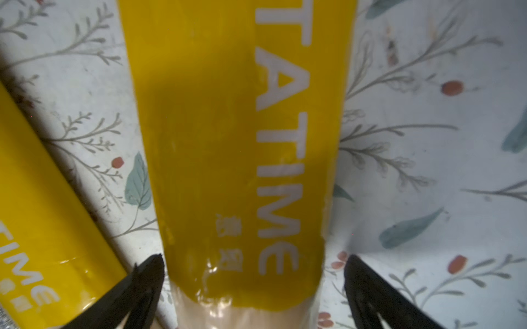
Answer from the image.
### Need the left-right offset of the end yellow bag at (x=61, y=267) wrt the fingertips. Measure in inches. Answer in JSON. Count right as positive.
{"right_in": -4.2}

